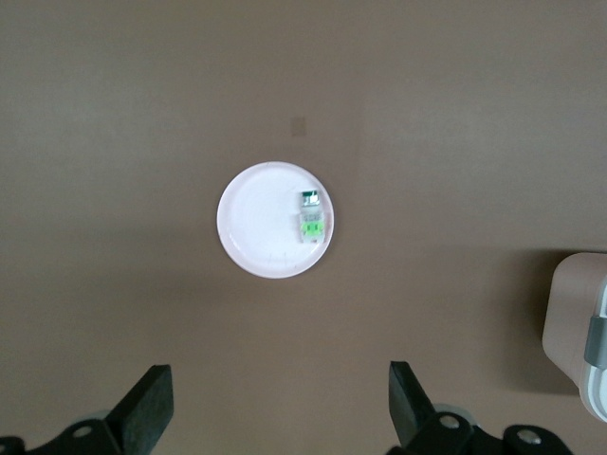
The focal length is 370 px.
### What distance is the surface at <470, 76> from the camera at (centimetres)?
That's 56.2 centimetres.

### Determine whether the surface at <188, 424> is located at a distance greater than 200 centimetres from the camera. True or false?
False.

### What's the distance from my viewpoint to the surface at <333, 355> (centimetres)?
I'd say 63.3 centimetres.

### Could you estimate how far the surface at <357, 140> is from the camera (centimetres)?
Its depth is about 57.8 centimetres.

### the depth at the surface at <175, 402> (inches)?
25.5 inches.

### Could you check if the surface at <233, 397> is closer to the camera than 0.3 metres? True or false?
False.

